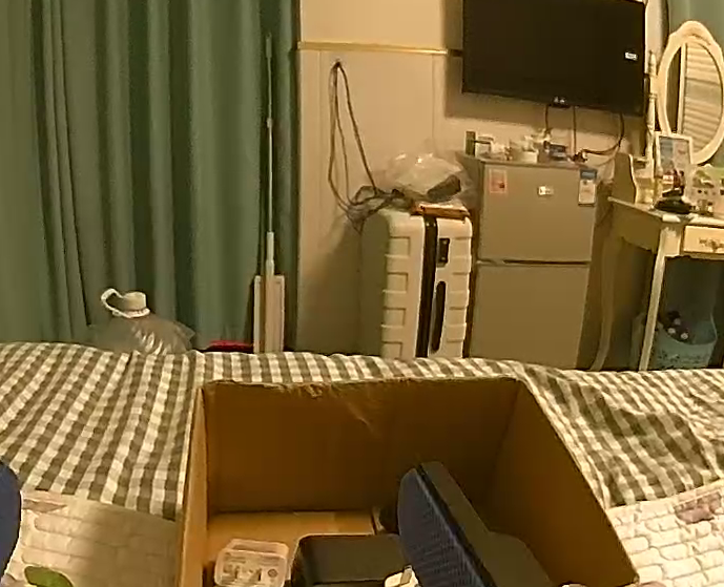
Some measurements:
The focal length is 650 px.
Q: If I'm looking through this camera, how far away is the open cardboard box at (566, 477) (m)?
A: 0.36
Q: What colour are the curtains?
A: The curtains are green.
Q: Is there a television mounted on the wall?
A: Yes, there is.
Q: Need the closer of point (219, 87) and the black case at (340, 566) to the camera.
A: black case at (340, 566)
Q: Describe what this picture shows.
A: An open box holding a few items sits on a bed in a room with a small fridge, a suitcase, a dressing table and a wall-mounted screen in the background.
Q: Can you tell how far point (415, 259) is from the camera (m)?
A: 1.88
